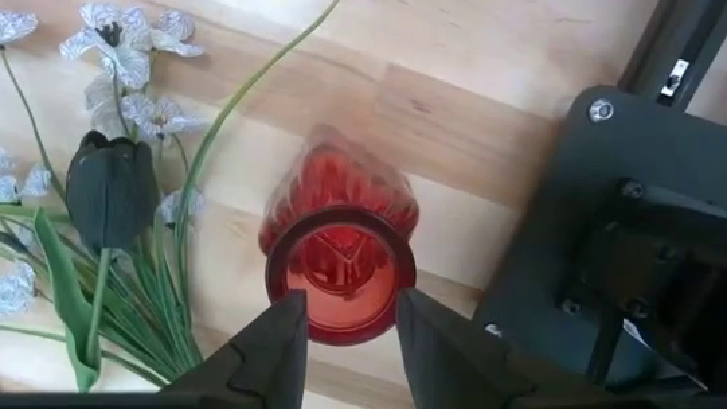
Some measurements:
For a narrow frame that holds only half the photo, left or right, which half should go in so the dark tulip at [113, 195] is included? Left
If you read the photo like a line of Hebrew text, does the broad green stem at [106, 249] come after or before the middle? After
